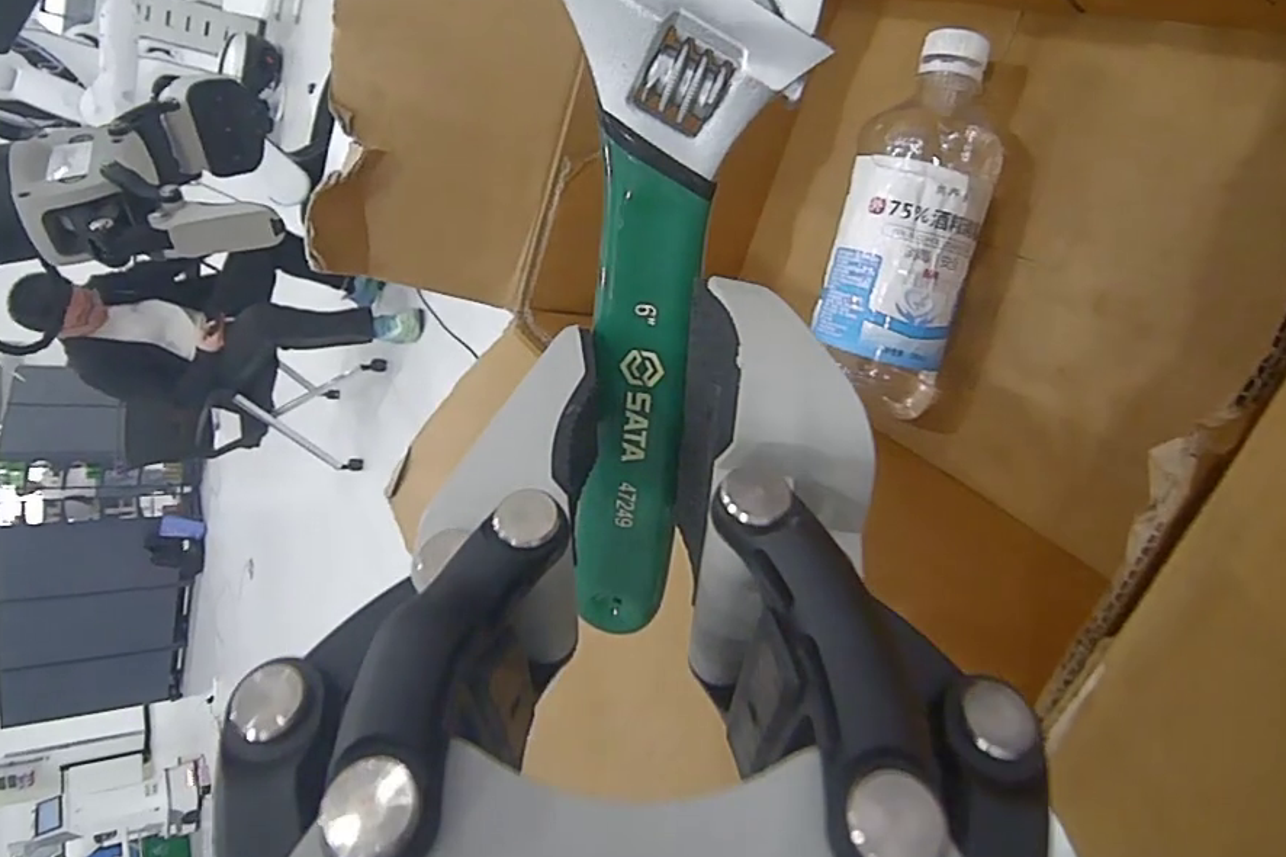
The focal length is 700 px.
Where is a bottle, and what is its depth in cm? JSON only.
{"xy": [931, 157], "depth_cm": 30.8}
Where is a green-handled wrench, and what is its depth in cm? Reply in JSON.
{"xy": [685, 50], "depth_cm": 10.0}
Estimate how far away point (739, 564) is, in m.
0.081
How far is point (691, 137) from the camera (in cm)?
10.4
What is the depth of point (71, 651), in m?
4.079
